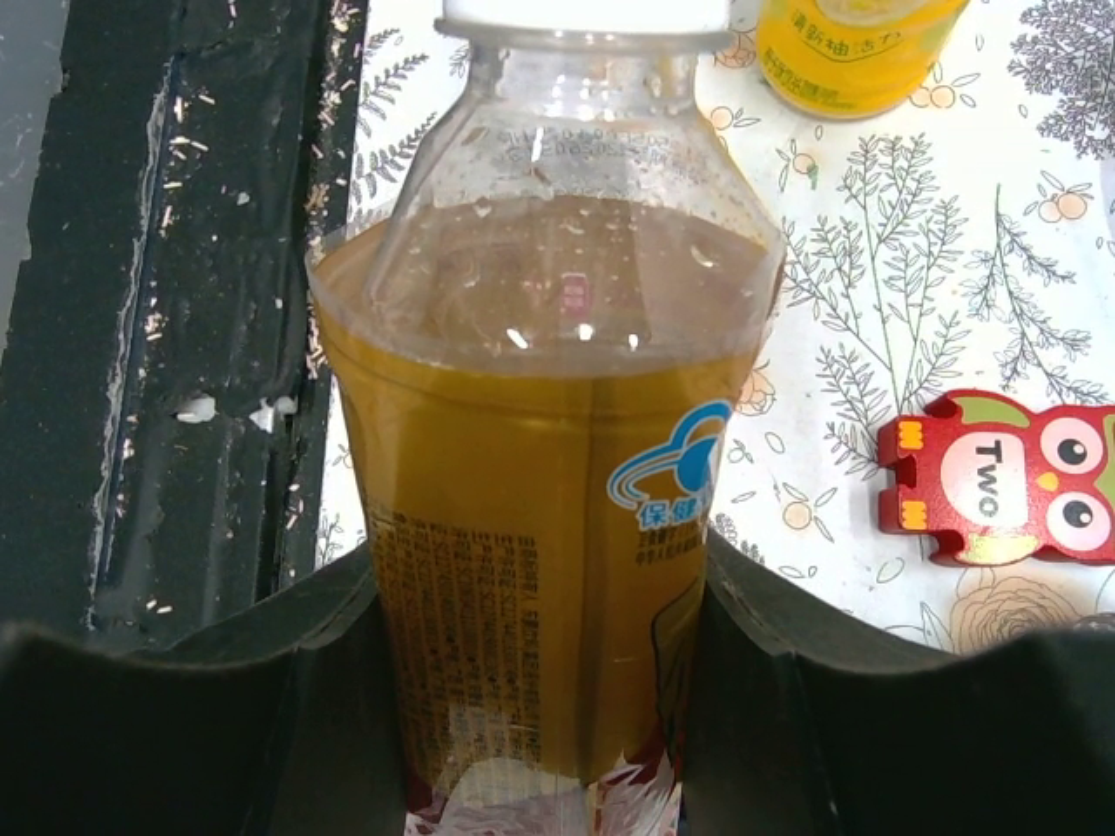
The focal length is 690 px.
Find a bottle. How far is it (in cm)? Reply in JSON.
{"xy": [540, 338], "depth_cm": 6.6}
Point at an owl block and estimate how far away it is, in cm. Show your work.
Location: (1007, 483)
Edge pixels: (996, 394), (996, 565)
Size in the image = 565 - 394 = 171 px
Physical size ~ 5.3 cm
Depth = focal length * physical size / size in the image = 690 * 5.3 / 171 = 21.4 cm
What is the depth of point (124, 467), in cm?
26.2
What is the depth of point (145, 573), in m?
0.252
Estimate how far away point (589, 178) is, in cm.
7.0
